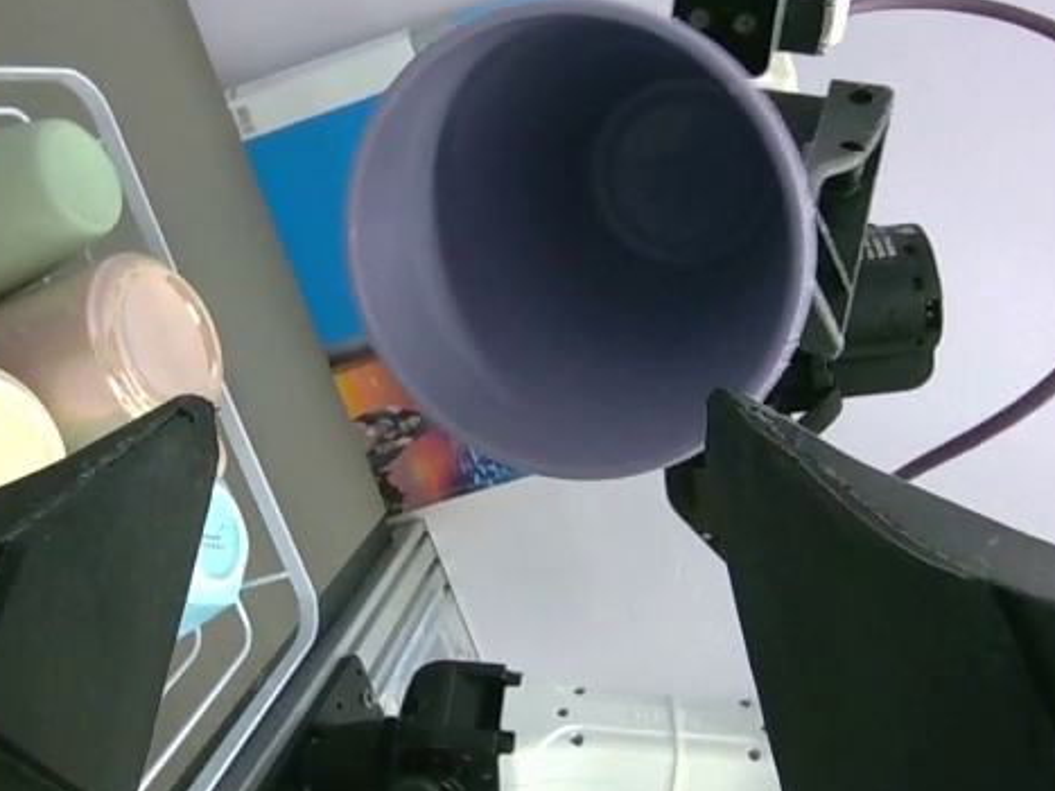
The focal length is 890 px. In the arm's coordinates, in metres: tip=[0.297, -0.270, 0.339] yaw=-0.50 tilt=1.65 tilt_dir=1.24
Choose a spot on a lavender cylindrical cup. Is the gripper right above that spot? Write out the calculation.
Lavender cylindrical cup: at (586, 240)
Going straight down, the gripper lands: left of the image
Gap right in the image ≈ 0.044 m
Gap up in the image ≈ 0.094 m
Image right, in the arm's axes = (cos(yaw), sin(yaw)) = (cos(-0.50), sin(-0.50)) = (0.878, -0.479)
Image up, in the arm's axes = (-sin(yaw), cos(yaw)) = (0.479, 0.878)
Move = gap right · image right + gap up · image up = 0.044 · (0.878, -0.479) + 0.094 · (0.479, 0.878) = (0.084, 0.061) m
Target = tip + move = (0.297, -0.270) + (0.084, 0.061) = (0.381, -0.209) m
Distance to move = √(0.084² + 0.061²) = 0.104 m
Lined up (within 0.02 m)? 0.104 ≥ 0.02, so no
